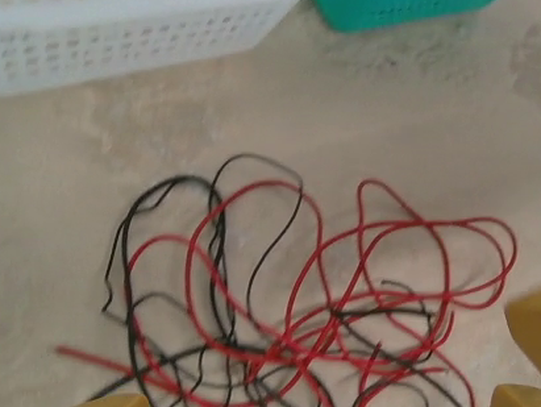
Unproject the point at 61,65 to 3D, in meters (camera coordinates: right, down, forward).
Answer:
(-0.119, -0.079, 0.306)

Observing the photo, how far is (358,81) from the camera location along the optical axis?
424mm

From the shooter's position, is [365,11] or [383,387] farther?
[365,11]

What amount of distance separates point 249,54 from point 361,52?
0.102 metres

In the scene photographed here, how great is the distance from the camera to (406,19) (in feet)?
1.504

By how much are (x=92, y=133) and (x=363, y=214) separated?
190mm

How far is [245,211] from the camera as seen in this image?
34.3 centimetres

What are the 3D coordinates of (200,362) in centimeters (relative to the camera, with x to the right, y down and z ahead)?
(-3.9, 8.9, 28.7)

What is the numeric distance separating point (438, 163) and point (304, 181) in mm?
121

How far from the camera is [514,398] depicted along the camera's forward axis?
0.258 ft

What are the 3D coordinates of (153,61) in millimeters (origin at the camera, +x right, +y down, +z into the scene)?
(-77, -93, 349)

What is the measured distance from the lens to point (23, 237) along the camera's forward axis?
29.8 cm

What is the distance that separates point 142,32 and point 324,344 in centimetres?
21.2

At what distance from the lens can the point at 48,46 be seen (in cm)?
28.0

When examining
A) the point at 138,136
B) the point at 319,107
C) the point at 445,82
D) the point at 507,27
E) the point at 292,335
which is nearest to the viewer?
the point at 292,335

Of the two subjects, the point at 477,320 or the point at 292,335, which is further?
the point at 477,320

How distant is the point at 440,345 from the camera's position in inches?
13.10

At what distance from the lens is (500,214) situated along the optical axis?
1.326 ft

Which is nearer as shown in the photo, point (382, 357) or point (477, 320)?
point (382, 357)

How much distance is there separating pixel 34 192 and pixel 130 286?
79 mm

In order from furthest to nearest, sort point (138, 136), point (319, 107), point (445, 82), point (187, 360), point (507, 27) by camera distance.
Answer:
point (507, 27), point (445, 82), point (319, 107), point (138, 136), point (187, 360)

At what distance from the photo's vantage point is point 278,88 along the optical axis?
397 mm

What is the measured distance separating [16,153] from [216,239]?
129 mm
